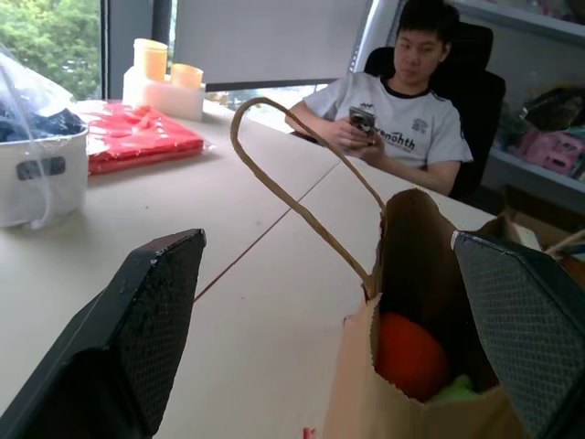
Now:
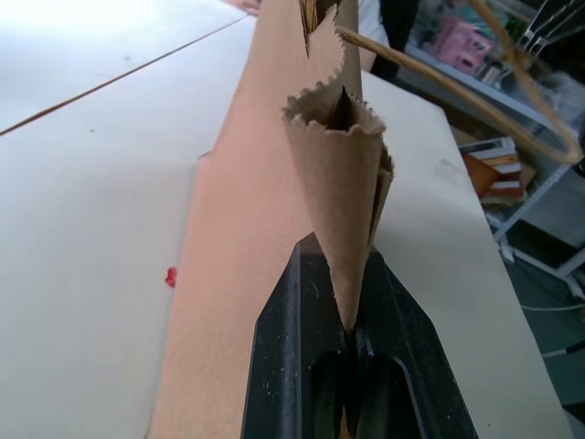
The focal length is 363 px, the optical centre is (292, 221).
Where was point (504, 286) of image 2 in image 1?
out of view
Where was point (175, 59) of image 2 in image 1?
[291, 220]
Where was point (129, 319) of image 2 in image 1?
out of view
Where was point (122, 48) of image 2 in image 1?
[250, 216]
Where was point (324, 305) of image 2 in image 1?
on the gripper
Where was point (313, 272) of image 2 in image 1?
on the gripper
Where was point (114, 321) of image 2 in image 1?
out of view
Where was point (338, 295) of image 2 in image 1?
moved
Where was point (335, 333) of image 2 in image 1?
on the gripper
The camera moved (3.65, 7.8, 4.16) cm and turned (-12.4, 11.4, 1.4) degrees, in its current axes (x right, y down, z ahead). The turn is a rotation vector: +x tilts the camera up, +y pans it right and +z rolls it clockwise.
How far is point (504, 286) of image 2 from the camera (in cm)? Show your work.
In image 1: out of view, so can't triangulate
Depth ≈ 30.6 cm
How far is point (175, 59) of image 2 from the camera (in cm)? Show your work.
In image 1: (291, 220)
Lens distortion: small
Corrected for the turn = (291, 220) rotated by (12.4, -11.4, -1.4) degrees = (216, 140)
Disparity in y = 140 - 59 = 81 px
Pixels from centre = 140 - 221 = -81 px
Depth = (focal length × move down - pixels from centre × move ahead) / disparity = (363 × 7.8 - (-81) × 4.16) / 81 = (2831.4 - (-336.96)) / 81 = 3168.36 / 81 = 39.1 cm
